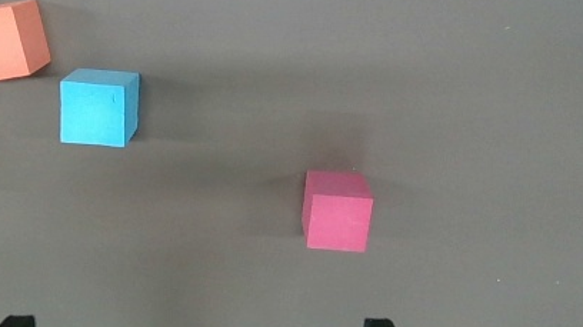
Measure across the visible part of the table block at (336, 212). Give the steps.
Real span ≈ 8.1 cm
Opposite edges: (334, 248), (340, 171)
Span in pixels = sqrt((340 - 334)^2 + (248 - 171)^2) = 77 px
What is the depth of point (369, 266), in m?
0.626
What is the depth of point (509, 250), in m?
0.617
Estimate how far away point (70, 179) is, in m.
0.597
